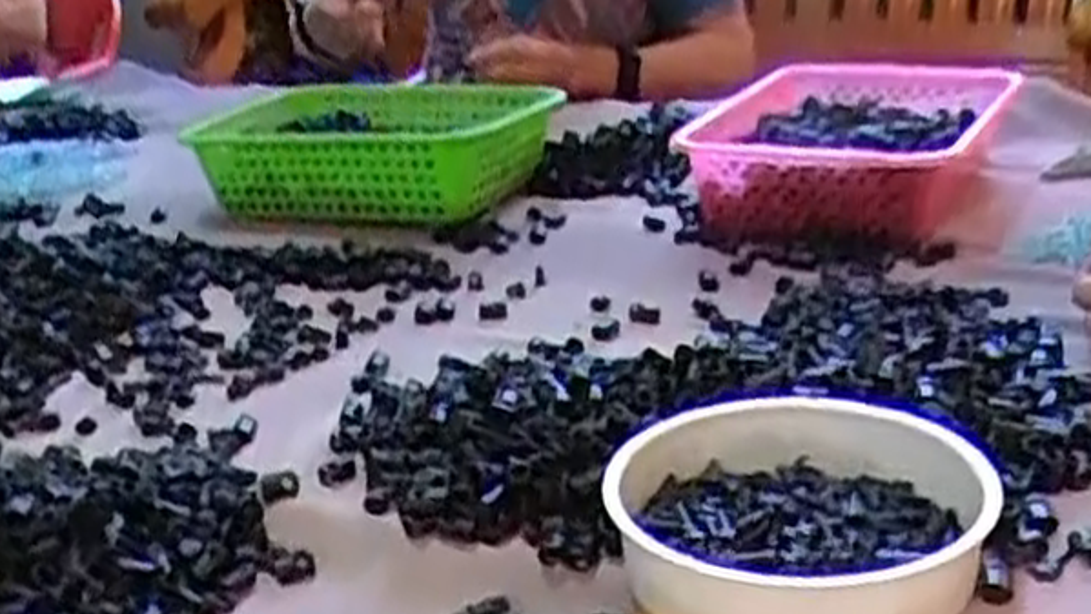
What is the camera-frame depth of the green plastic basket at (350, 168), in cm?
116.4
